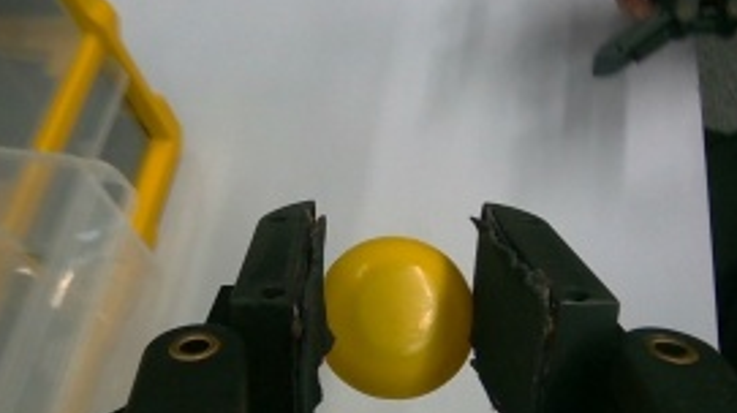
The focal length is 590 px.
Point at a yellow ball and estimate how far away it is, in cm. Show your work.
Location: (395, 283)
Edges: (397, 237), (397, 398)
Size in pixels = 398 - 237 = 161 px
Real size ≈ 2.4 cm
Depth = focal length × real size / size in pixels = 590 × 2.4 / 161 = 8.8 cm
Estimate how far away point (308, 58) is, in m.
0.443
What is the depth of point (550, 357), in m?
0.072
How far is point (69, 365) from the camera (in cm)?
16.1
